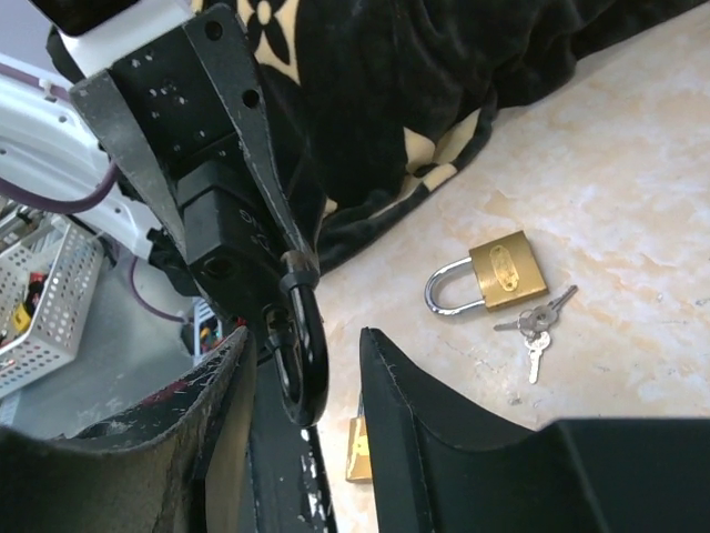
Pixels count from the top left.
A string stretched from the surface at (401, 230) to the surface at (492, 242) would measure 0.112 meters.
In camera coordinates, the surface at (587, 309) has a depth of 0.381 meters.
Seen from the camera, the surface at (233, 167) lies at a depth of 0.230 meters.
